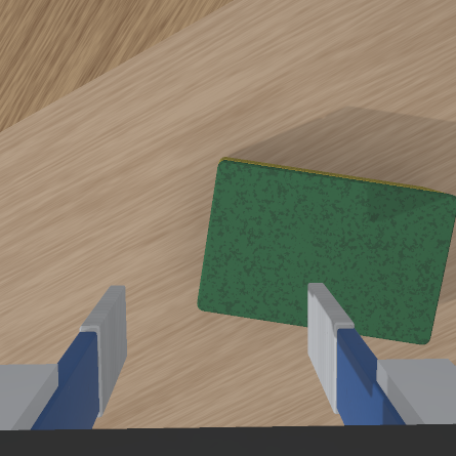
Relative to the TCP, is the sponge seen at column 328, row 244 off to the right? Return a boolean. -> True
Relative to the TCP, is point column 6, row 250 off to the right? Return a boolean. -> False
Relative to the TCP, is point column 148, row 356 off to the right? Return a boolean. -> False
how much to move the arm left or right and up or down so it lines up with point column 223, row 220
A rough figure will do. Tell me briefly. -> Shift 0.00 m to the right and 0.03 m up.
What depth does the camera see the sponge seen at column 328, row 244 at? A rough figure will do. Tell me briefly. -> The depth is 0.20 m.
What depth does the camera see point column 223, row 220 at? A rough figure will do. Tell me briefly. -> Somewhere near 0.20 m.
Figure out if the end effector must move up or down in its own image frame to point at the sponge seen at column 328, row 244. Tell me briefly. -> Nudge it up.
